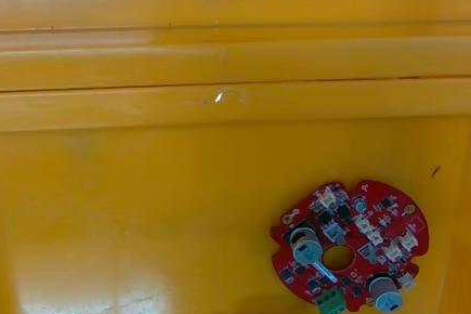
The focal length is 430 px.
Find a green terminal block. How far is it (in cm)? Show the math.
Pixel: (332, 303)
Opposite edges: (319, 309), (344, 297)
Span in the image = sqrt((344 - 319)**2 + (309 - 297)**2) = 28 px
Actual span ~ 1.7 cm
Distance = focal length * actual span / span in the image = 430 * 1.7 / 28 = 26.1 cm
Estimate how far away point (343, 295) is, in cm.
26.8
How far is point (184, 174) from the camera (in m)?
0.241
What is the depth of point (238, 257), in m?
0.261
